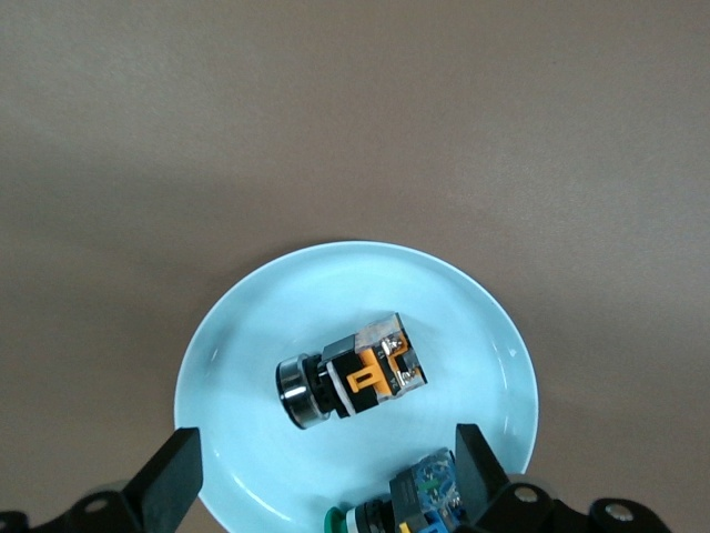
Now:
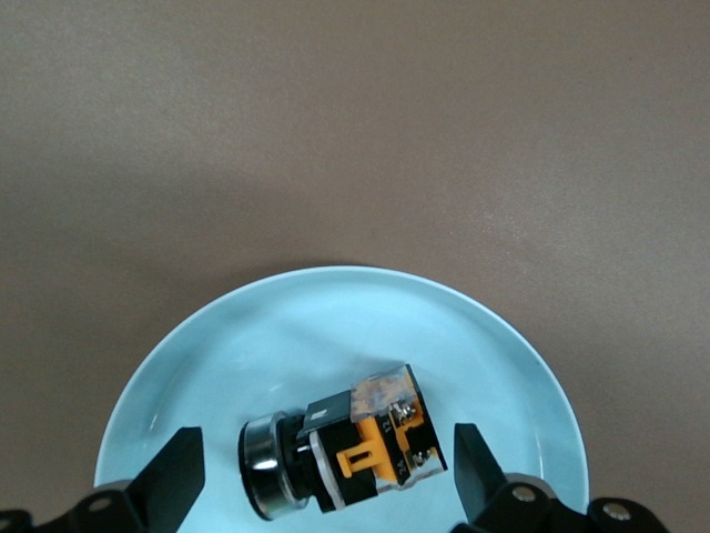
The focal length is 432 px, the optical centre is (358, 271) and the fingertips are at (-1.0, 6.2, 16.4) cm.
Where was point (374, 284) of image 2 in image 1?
[366, 254]
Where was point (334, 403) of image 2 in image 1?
[343, 343]
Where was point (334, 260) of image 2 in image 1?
[333, 238]
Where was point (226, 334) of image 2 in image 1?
[257, 302]
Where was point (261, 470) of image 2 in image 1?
[294, 395]
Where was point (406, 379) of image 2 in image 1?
[395, 322]
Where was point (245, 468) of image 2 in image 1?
[283, 393]
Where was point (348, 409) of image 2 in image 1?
[353, 345]
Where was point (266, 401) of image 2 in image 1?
[293, 348]
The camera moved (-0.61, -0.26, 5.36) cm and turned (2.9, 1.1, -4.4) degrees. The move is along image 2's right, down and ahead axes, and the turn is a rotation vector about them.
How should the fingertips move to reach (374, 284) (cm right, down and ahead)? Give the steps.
Same point in image 1: (366, 254)
Lens distortion: small
Corrected for the turn = (366, 254) rotated by (-2.9, -1.1, 4.4) degrees = (358, 276)
Parallax in x = 358 − 374 = -16 px
Pixels from centre = 358 − 358 = 0 px
Depth = (focal length × move right − pixels from centre × move ahead) ÷ parallax = (432 × (-0.61) − 0 × 5.36) ÷ (-16) = (-263.52 − 0) ÷ (-16) = -263.52 ÷ (-16) = 16.5 cm
Right of the camera = (x − centre x) × depth ÷ focal length = (374 − 358) × 16.5 ÷ 432 = 0.6 cm
Down from the camera = (y − centre y) × depth ÷ focal length = (284 − 271) × 16.5 ÷ 432 = 0.5 cm
Offset = (right, down, depth) − fingertips = (0.6, 0.5, 16.5) − (-1.0, 6.2, 16.4) = (1.6, -5.7, 0.1) cm
Between the fingers? no
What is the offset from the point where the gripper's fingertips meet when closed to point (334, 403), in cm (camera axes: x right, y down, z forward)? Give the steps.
Same point in image 1: (343, 343)
Lens distortion: small
Corrected for the turn = (343, 343) rotated by (-2.9, -1.1, 4.4) degrees = (328, 364)
Parallax in y = 364 − 403 = -39 px
Pixels from centre = 364 − 271 = 93 px
Depth = (focal length × move down − pixels from centre × move ahead) ÷ parallax = (432 × (-0.26) − 93 × 5.36) ÷ (-39) = (-112.32 − 498.48) ÷ (-39) = -610.8 ÷ (-39) = 15.7 cm
Right of the camera = (x − centre x) × depth ÷ focal length = (334 − 358) × 15.7 ÷ 432 = -0.9 cm
Down from the camera = (y − centre y) × depth ÷ focal length = (403 − 271) × 15.7 ÷ 432 = 4.8 cm
Offset = (right, down, depth) − fingertips = (-0.9, 4.8, 15.7) − (-1.0, 6.2, 16.4) = (0.1, -1.4, -0.7) cm
Between the fingers? maybe
